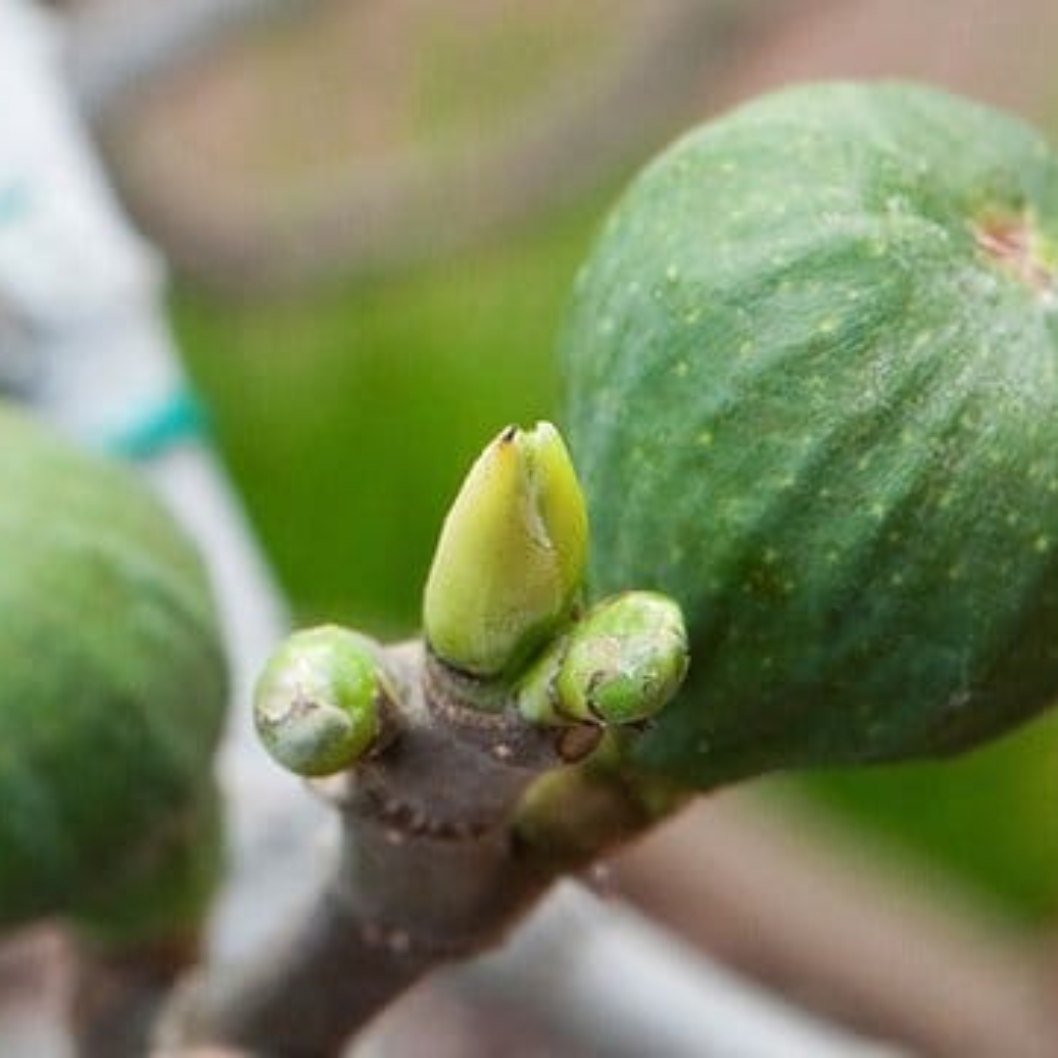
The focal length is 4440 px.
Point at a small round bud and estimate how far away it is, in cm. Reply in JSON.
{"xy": [609, 665], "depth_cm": 23.5}
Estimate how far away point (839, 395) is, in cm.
27.1
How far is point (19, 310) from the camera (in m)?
0.408
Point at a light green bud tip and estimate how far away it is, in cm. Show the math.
Position in the image: (506, 553)
Opposite edges: (471, 671), (548, 424)
Apparent span = √((548 − 471)² + (671 − 424)²) = 259 px
Real span ≈ 1.4 cm
Depth = focal length × real span / apparent span = 4440 × 1.4 / 259 = 24.0 cm
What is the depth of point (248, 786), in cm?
39.4
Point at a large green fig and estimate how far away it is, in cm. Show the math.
Position in the image: (886, 430)
Opposite edges: (821, 89), (938, 753)
Apparent span = √((938 − 821)² + (753 − 89)²) = 674 px
Real span ≈ 4.2 cm
Depth = focal length × real span / apparent span = 4440 × 4.2 / 674 = 27.7 cm
